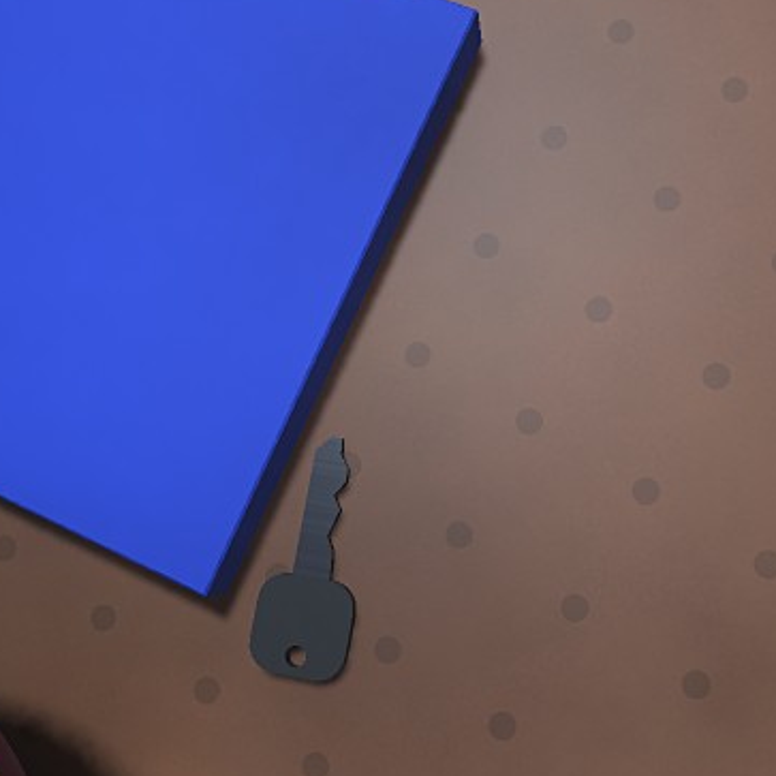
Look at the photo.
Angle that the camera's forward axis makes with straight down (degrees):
15
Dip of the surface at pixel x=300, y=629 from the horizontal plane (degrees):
0
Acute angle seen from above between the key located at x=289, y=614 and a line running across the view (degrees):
80
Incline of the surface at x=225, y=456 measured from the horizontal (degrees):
0
